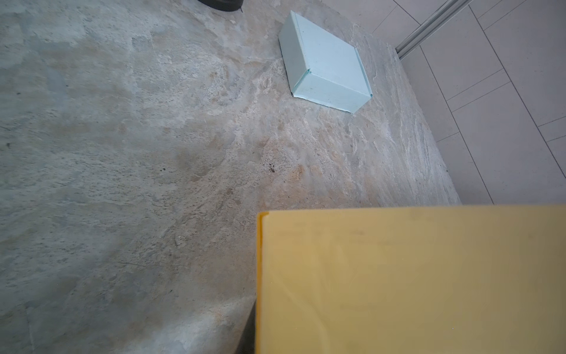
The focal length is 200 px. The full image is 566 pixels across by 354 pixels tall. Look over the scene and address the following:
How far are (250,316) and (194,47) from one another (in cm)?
27.9

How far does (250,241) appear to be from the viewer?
197 millimetres

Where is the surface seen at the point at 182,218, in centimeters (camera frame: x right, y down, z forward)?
(-7.9, 2.4, 17.2)

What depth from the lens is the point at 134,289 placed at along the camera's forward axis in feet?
0.466

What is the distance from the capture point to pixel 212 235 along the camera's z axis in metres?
0.181

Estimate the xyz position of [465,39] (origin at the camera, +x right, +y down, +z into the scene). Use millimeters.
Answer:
(551, -398, 567)

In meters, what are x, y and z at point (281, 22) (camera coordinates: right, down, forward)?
(0.014, -0.271, 0.347)

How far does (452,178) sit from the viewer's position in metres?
0.604

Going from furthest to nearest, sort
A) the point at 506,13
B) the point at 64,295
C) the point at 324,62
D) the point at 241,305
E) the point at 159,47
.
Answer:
the point at 506,13
the point at 324,62
the point at 159,47
the point at 241,305
the point at 64,295

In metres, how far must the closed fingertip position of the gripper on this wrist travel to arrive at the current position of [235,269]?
0.096

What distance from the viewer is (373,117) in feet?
1.388

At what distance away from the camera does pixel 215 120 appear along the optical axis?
218 mm

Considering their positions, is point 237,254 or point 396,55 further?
point 396,55

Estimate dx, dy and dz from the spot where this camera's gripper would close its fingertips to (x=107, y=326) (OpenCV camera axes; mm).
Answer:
(-108, 34, 35)

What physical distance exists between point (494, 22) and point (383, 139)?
48.4 centimetres

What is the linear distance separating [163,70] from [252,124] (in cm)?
10.4

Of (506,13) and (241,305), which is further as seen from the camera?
(506,13)

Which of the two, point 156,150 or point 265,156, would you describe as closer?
point 156,150

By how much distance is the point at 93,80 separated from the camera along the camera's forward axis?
16.9 cm

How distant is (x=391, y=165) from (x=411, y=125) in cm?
21.1

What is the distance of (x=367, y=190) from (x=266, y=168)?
0.630ft

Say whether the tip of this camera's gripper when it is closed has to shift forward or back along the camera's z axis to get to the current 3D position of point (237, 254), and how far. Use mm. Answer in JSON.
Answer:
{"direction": "forward", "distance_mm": 93}

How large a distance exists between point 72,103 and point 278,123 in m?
0.200

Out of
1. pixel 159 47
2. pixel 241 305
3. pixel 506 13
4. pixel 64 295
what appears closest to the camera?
pixel 64 295

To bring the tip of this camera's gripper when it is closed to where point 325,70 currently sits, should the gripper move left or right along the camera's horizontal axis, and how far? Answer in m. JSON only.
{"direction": "right", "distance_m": 0.078}

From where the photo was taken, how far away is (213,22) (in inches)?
10.30

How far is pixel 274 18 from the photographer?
1.115ft
